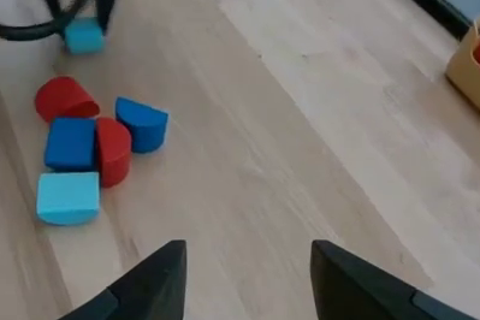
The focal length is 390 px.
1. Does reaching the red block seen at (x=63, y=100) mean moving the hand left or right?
Left.
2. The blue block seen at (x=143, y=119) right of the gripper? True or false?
False.
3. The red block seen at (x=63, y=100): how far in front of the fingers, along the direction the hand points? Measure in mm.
189 millimeters in the pointing direction.
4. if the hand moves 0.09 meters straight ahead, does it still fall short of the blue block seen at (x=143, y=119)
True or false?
True.
